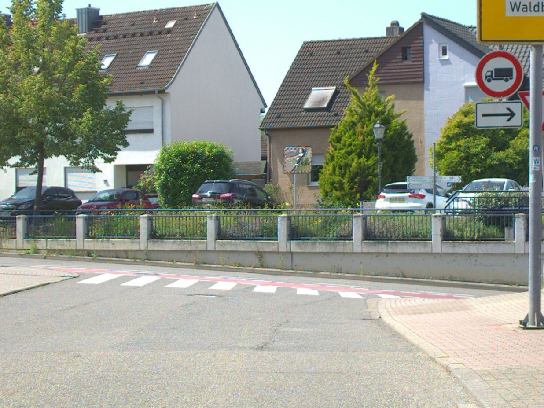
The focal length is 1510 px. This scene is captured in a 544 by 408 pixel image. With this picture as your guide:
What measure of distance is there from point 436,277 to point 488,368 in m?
32.8

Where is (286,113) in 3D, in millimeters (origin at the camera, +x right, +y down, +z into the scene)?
(683, -4293, 71953)

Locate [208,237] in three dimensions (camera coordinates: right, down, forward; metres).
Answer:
(-2.09, 1.09, 49.81)

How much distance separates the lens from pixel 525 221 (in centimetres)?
4595

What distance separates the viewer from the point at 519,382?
12265 mm

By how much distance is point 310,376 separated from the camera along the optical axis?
43.5 ft

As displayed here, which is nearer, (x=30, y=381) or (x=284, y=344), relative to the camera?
(x=30, y=381)

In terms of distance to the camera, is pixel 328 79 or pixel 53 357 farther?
pixel 328 79

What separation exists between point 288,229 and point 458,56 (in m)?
21.6

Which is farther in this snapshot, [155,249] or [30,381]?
[155,249]

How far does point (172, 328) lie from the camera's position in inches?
811

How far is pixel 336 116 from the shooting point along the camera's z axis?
70.2 metres

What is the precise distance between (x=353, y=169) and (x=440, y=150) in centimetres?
560

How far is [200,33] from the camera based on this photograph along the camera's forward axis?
79024 mm

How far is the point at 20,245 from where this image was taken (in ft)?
174

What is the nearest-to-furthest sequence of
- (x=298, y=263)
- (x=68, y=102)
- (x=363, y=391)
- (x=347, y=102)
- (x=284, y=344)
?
(x=363, y=391) < (x=284, y=344) < (x=298, y=263) < (x=68, y=102) < (x=347, y=102)

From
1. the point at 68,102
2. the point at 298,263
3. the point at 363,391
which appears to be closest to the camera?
the point at 363,391

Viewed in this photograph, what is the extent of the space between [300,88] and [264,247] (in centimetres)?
2552

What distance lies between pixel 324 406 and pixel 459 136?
5015 centimetres

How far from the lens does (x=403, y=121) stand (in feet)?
211

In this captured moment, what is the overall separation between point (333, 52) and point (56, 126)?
24.1 meters

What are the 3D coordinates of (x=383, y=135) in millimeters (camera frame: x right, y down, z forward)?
(4682, -2862, 63593)

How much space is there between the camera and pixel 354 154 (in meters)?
63.7
